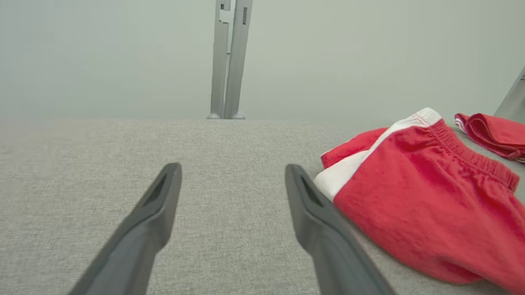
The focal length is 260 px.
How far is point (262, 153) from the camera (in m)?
0.308
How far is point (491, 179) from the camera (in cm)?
21.7
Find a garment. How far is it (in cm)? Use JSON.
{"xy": [421, 191], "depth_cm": 20.0}
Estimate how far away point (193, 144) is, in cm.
31.8
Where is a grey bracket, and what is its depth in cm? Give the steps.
Pixel: (231, 43)
Edge pixels: (213, 45), (246, 47)
Size in the image = √((246 − 213)² + (47 − 45)²) = 33 px
True size ≈ 7.9 cm
Distance from the camera = focal length × true size / size in the image = 260 × 7.9 / 33 = 62.2 cm
